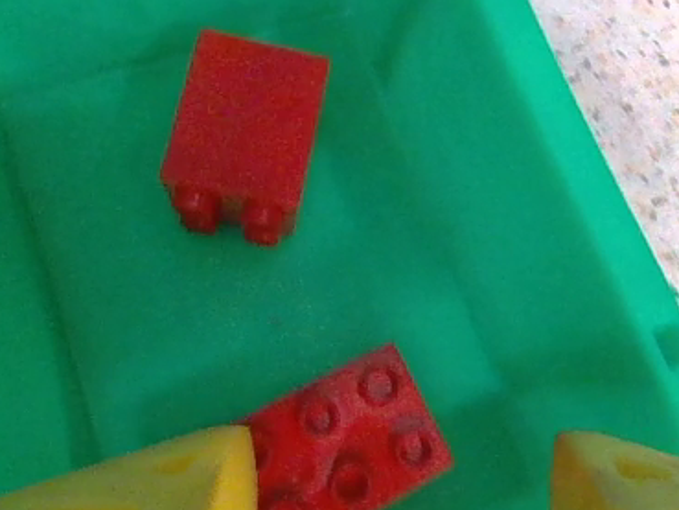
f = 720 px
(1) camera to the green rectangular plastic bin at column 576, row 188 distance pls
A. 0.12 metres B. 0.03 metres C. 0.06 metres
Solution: A. 0.12 metres
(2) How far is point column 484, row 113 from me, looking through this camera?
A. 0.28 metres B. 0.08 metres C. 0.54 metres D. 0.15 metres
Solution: D. 0.15 metres
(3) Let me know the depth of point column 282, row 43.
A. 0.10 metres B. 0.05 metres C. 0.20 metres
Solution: C. 0.20 metres
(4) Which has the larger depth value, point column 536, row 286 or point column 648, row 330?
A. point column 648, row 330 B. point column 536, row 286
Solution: B. point column 536, row 286
